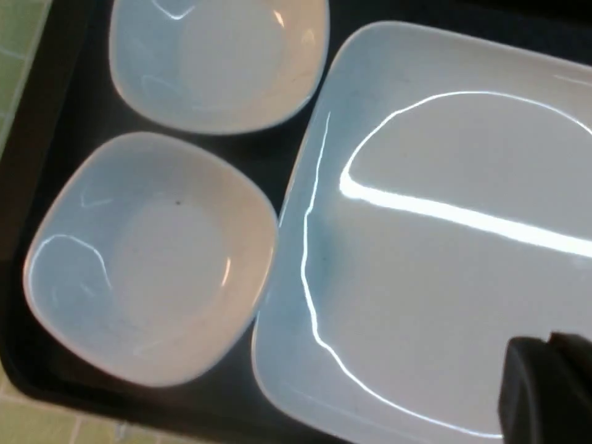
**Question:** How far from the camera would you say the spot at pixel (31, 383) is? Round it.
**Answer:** 32 centimetres

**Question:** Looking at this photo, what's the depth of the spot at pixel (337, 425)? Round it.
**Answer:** 31 centimetres

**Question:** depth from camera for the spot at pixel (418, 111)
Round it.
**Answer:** 34 centimetres

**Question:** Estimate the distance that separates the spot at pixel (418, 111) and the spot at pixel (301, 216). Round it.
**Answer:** 10 centimetres

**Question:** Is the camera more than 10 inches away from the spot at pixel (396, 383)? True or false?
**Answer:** true

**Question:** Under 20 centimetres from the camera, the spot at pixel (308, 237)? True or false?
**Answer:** false

